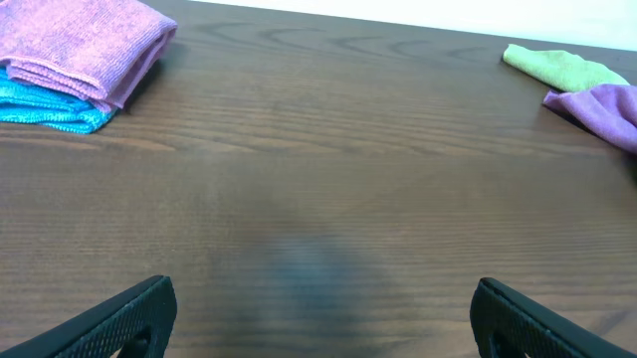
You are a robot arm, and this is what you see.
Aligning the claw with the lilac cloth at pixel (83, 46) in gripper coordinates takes 210 millimeters to the left and 54 millimeters up.
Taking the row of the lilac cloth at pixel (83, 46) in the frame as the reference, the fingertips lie below it.
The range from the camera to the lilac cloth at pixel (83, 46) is 282 millimeters.
